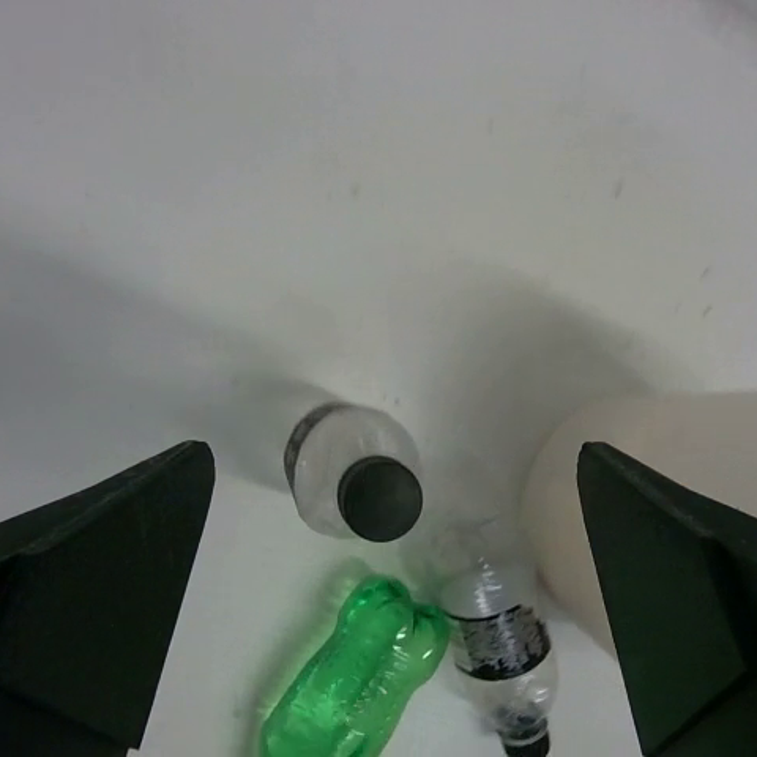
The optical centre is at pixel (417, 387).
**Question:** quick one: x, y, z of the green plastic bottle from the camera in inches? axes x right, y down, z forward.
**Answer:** (-1.4, 6.2, 12.7)

